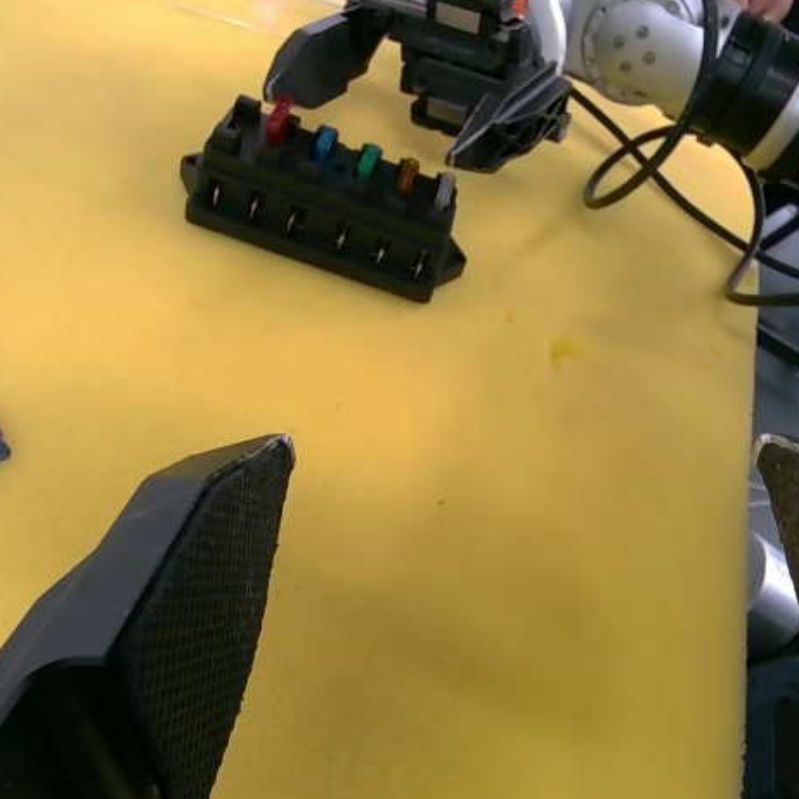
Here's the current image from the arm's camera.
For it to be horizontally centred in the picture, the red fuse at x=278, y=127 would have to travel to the right.
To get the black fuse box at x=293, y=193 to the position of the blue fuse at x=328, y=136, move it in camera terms 11 millimeters to the right, 22 millimeters up and 5 millimeters forward.
